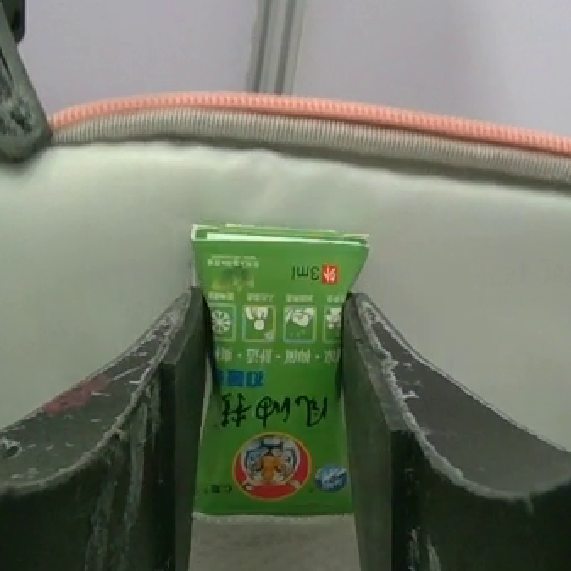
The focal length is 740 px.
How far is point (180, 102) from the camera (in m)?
0.159
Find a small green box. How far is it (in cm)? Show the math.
Pixel: (278, 387)
Endpoints: (279, 227), (279, 514)
Span in the image = 514 − 227 = 287 px
Actual span ≈ 5.3 cm
Distance from the camera = focal length × actual span / span in the image = 740 × 5.3 / 287 = 13.7 cm
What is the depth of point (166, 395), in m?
0.106
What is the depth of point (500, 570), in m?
0.050
